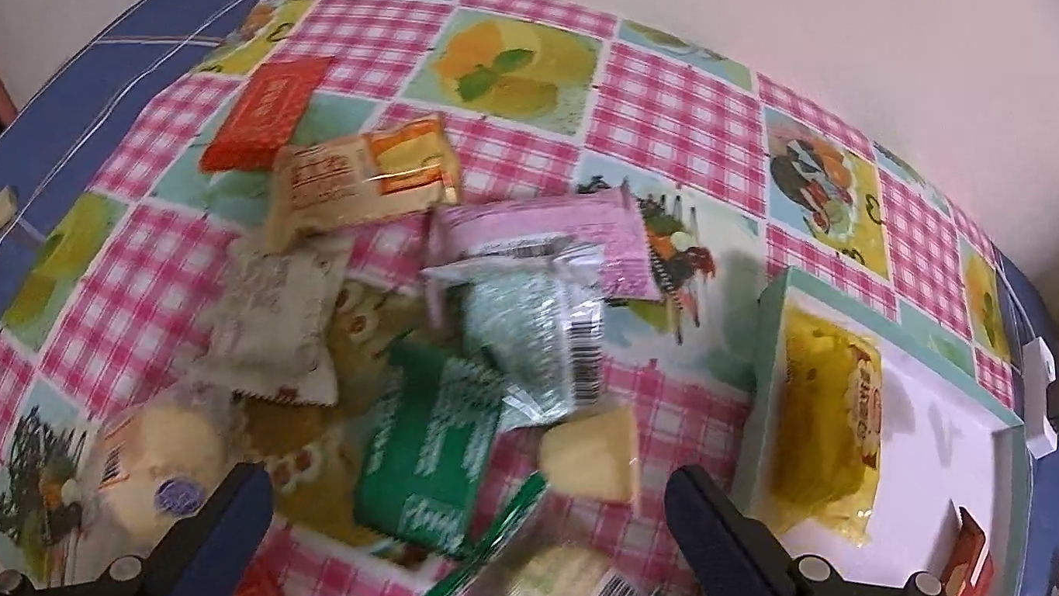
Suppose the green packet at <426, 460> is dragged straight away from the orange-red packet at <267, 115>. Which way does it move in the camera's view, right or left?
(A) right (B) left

(A) right

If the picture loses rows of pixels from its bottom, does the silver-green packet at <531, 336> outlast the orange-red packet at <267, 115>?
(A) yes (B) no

(B) no

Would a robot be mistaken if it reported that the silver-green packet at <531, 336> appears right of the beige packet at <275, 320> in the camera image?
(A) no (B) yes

(A) no

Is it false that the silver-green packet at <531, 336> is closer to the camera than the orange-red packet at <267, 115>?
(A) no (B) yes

(A) no

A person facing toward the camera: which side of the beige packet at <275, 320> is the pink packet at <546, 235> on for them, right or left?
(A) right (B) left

(B) left

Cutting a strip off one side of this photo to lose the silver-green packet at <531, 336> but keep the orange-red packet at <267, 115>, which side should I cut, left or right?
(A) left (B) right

(B) right

